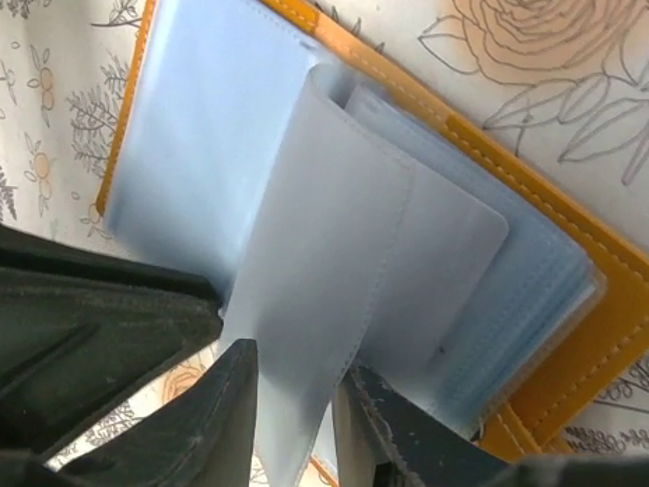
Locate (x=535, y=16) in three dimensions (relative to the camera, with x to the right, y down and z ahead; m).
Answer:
(0.040, -0.044, 0.121)

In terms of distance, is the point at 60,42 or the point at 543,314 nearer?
the point at 543,314

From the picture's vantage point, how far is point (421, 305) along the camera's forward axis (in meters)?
0.13

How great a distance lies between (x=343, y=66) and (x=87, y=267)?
0.303ft

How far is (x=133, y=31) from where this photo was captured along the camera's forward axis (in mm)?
195

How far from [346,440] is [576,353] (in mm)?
50

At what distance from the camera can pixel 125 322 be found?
0.538 ft

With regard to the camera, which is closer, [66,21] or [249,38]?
[249,38]

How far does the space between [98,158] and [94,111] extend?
0.057ft

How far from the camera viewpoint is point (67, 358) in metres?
0.16

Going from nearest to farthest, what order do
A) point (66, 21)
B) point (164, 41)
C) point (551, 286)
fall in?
point (551, 286) < point (164, 41) < point (66, 21)

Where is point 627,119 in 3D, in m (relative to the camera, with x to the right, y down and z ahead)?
(0.055, -0.022, 0.113)

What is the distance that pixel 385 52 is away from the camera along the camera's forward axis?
142 mm

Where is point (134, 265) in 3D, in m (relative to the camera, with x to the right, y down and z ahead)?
(-0.057, 0.007, 0.178)

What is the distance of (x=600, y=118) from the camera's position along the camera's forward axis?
0.12m

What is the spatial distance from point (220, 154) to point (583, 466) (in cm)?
14.9

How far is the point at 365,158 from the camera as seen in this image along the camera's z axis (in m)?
0.13

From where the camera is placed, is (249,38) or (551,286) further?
(249,38)

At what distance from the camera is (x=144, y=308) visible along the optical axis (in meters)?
0.16

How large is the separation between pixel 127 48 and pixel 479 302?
0.484 feet

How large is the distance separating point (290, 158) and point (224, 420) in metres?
0.07

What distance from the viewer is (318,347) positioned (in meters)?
0.14

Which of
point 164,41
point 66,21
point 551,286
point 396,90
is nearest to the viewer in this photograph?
point 551,286
